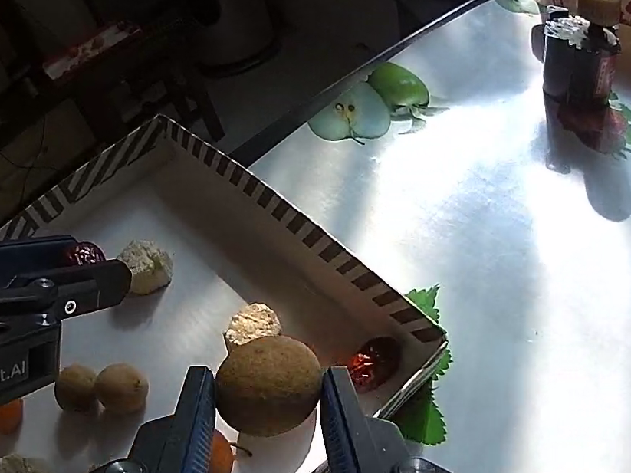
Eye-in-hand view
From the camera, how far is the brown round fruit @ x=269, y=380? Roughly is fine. Maybe 11 cm.
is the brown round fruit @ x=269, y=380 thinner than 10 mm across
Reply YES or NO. NO
